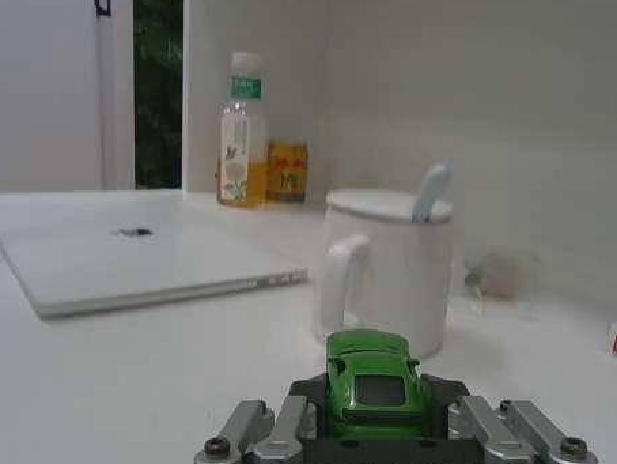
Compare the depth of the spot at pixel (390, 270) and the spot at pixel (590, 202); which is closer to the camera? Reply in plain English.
That's the spot at pixel (390, 270).
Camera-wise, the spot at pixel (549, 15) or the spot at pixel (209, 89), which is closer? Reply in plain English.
The spot at pixel (549, 15) is closer to the camera.
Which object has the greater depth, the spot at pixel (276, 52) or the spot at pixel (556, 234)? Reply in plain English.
It's the spot at pixel (276, 52).
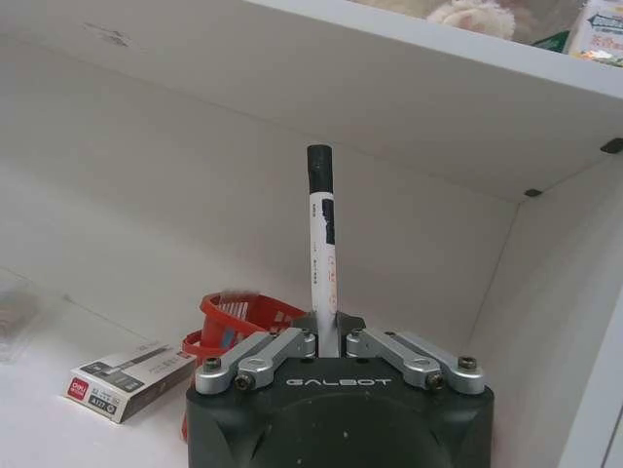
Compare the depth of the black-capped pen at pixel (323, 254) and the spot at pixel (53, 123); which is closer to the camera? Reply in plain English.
That's the black-capped pen at pixel (323, 254).
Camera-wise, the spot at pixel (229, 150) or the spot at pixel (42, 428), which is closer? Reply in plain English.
The spot at pixel (42, 428) is closer to the camera.
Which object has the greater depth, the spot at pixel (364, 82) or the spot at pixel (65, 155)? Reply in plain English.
It's the spot at pixel (65, 155).
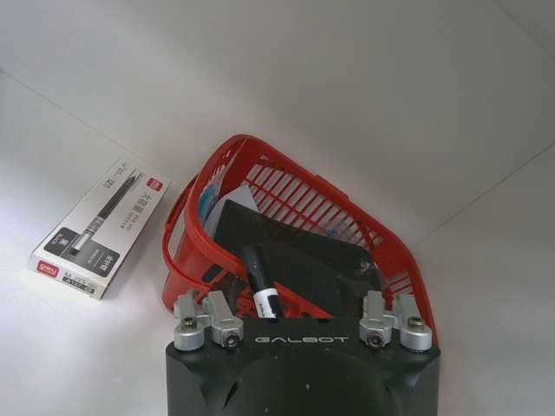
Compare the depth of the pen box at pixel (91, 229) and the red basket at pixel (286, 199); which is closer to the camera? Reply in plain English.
That's the pen box.
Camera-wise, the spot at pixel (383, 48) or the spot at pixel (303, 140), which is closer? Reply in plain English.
The spot at pixel (383, 48) is closer to the camera.
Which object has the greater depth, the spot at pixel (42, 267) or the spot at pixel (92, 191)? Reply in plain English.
It's the spot at pixel (92, 191).
